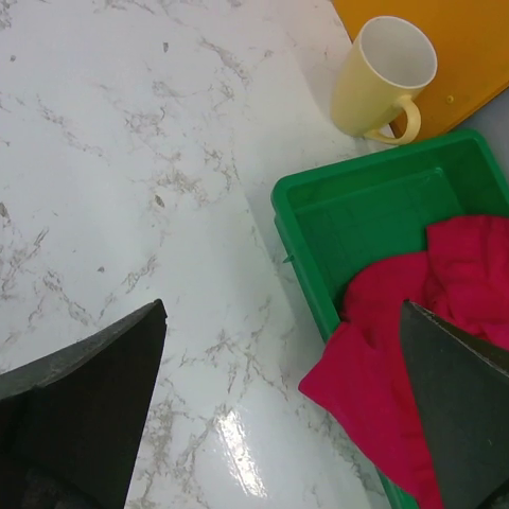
Prompt: Along the gripper's pointing direction, would the red cloth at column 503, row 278 lie beyond a 10 inches advance?
Response: no

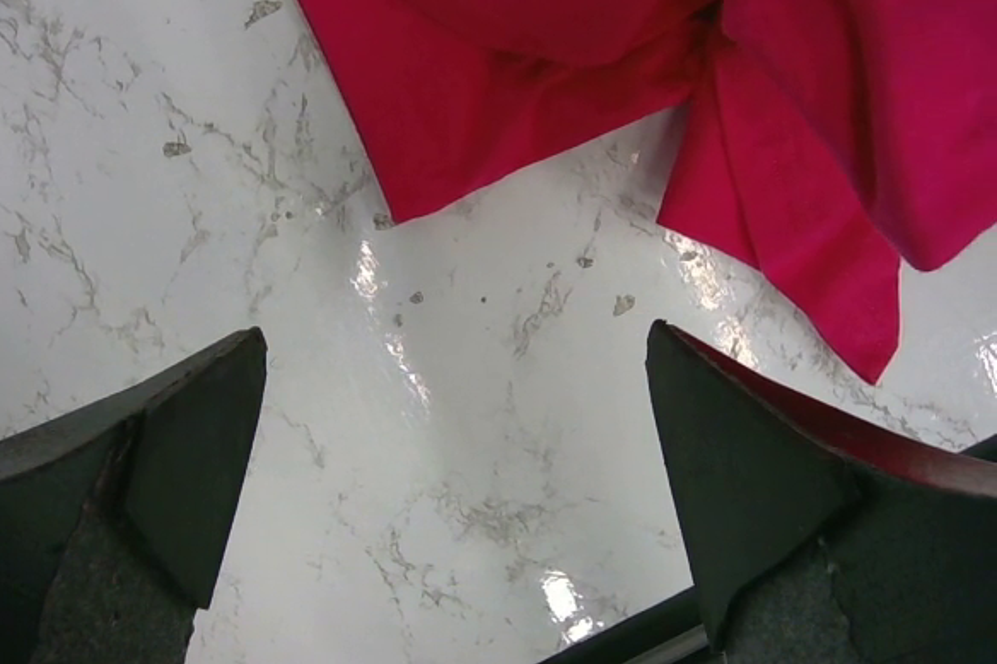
Prompt: Along the gripper's pointing direction, would the red cloth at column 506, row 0 lie beyond a 3 inches advance?
Response: yes

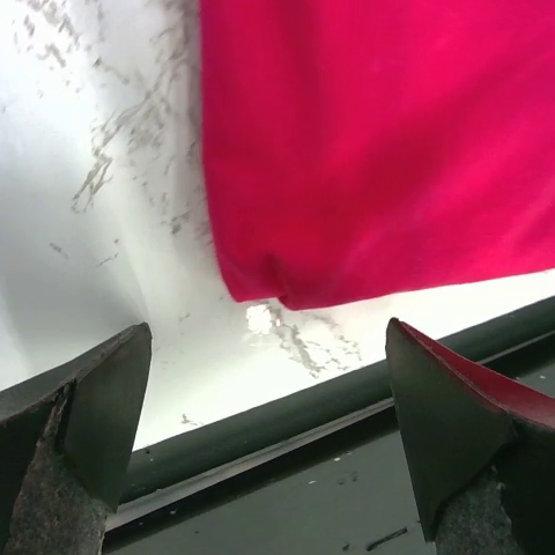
Prompt: Along the gripper's pointing direction, would the red cloth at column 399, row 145 lie beyond a 3 inches advance?
Response: no

